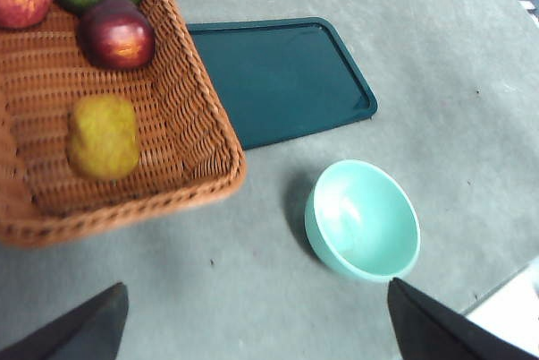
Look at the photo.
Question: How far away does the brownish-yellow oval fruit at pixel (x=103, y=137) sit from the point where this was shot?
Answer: 31.0cm

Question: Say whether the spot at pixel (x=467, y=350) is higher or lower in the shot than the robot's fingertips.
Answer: lower

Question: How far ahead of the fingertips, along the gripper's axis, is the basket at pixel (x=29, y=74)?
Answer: 26.6cm

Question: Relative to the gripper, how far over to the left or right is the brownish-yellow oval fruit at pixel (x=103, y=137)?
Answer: 12.0cm to the left

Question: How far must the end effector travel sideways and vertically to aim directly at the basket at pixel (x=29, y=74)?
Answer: 20.2cm to the left, then 4.4cm up

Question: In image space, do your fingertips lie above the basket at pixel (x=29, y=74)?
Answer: no

